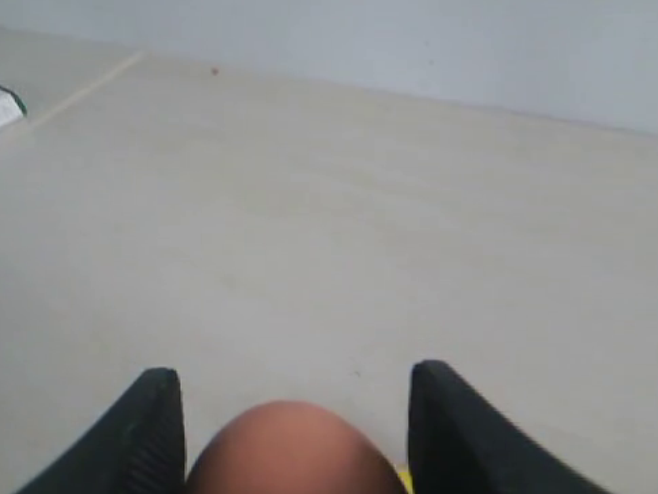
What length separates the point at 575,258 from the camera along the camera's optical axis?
0.355 m

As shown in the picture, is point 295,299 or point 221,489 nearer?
point 221,489

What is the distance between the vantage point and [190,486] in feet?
0.260

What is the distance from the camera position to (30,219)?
50.0cm

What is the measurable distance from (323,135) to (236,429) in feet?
1.339

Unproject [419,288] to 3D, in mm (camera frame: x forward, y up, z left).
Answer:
(362, -22, -48)

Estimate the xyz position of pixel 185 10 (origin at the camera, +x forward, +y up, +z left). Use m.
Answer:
(0.602, 0.217, 0.132)

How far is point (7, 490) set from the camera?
12.70 inches

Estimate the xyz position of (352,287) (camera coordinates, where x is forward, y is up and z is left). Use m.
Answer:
(0.373, -0.022, -0.013)

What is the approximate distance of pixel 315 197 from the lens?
442mm

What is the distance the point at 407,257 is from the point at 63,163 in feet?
1.077

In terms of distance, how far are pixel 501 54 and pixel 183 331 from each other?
26.5 cm

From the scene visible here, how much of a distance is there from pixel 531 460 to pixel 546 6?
37.1 centimetres

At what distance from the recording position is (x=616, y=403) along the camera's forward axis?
0.290 meters

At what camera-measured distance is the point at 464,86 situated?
1.544ft

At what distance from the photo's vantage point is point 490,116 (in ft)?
1.524

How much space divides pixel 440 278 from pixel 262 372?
10.7 cm

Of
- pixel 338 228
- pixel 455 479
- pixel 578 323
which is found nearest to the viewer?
pixel 455 479

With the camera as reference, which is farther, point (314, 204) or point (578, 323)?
point (314, 204)

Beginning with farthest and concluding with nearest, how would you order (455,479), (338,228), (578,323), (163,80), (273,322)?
(163,80), (338,228), (273,322), (578,323), (455,479)

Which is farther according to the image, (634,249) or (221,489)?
(634,249)

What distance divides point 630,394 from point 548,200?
13.2 cm

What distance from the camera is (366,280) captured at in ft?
1.231
